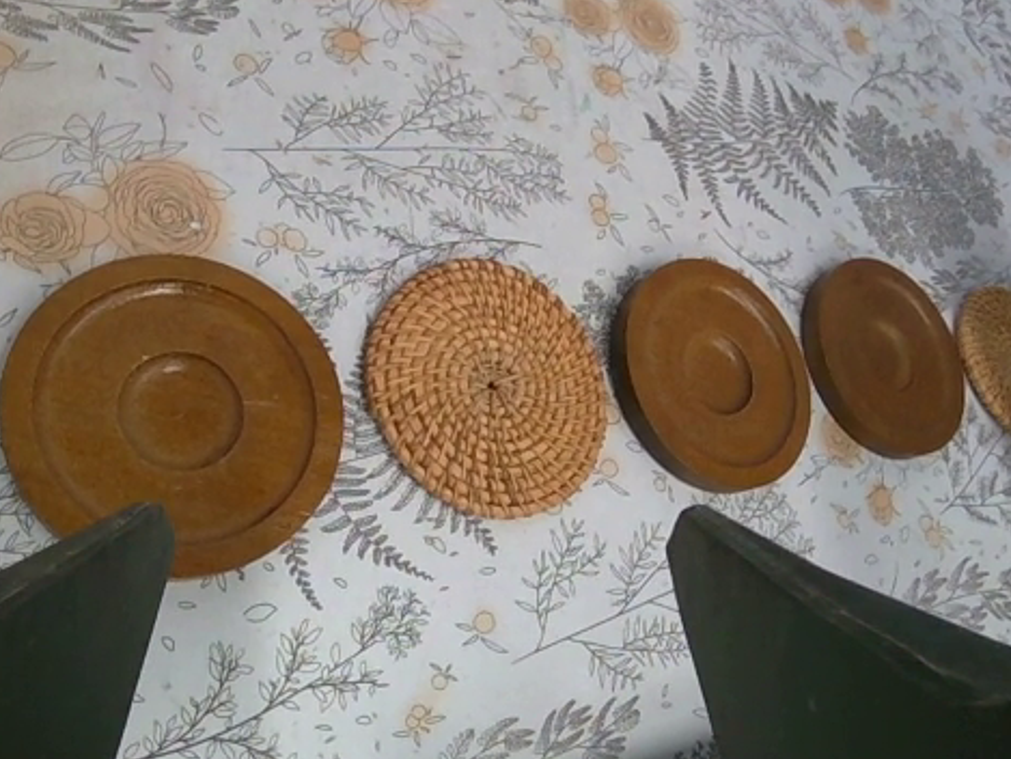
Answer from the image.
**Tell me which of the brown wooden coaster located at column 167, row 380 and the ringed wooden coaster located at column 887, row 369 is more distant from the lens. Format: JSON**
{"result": "ringed wooden coaster"}

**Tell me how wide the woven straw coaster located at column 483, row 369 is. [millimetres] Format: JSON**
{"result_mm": 105}

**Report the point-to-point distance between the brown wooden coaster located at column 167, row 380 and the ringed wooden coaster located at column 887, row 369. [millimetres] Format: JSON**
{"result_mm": 362}

